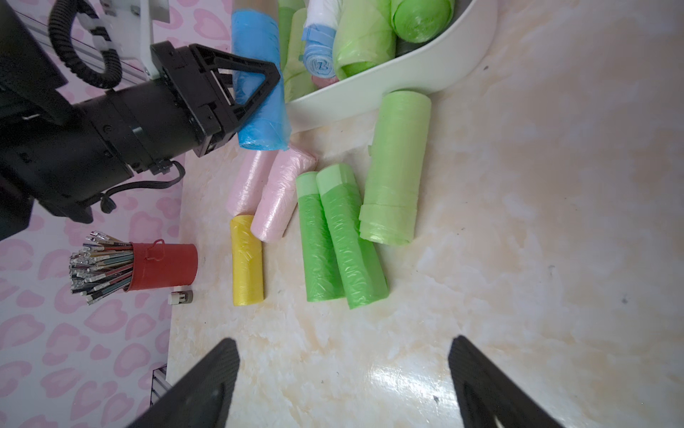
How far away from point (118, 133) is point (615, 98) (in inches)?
13.56

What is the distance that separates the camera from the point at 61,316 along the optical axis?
530mm

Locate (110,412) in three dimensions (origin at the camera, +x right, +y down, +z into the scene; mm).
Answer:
(-553, 445, 580)

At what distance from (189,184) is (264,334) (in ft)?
1.492

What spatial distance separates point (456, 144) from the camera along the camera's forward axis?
23.3 cm

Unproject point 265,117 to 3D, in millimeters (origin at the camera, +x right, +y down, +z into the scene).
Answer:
(-71, -88, 233)

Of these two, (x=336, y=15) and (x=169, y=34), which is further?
(x=169, y=34)

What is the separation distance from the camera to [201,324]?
20.14 inches

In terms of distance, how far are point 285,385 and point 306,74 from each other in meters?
0.399

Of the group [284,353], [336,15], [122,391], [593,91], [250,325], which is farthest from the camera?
[122,391]

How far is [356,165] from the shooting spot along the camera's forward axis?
30.4cm

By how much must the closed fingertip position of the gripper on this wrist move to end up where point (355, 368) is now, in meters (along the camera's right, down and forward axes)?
(0.018, 0.114, 0.179)

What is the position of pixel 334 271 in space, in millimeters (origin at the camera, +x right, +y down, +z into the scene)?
(-5, 60, 275)

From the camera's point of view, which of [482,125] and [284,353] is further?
[284,353]

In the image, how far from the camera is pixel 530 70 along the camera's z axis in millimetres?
202

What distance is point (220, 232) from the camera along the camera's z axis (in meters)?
0.505

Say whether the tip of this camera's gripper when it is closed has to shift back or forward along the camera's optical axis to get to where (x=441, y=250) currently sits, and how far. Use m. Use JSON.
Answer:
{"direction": "forward", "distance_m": 0.136}

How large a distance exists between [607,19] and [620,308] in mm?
194

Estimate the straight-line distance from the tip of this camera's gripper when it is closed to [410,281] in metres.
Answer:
0.168

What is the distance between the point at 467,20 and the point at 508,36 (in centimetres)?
8.2

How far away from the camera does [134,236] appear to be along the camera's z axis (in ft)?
2.094

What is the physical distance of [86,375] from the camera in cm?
55.3

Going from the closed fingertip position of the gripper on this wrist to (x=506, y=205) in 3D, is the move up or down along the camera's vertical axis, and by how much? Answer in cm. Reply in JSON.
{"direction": "up", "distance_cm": 5.8}

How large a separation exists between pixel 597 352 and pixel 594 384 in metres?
0.020

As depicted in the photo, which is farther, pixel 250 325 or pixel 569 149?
pixel 250 325

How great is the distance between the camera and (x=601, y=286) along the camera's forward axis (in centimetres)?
16.4

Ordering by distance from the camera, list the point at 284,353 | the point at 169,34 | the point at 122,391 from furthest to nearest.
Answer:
the point at 122,391 > the point at 169,34 > the point at 284,353
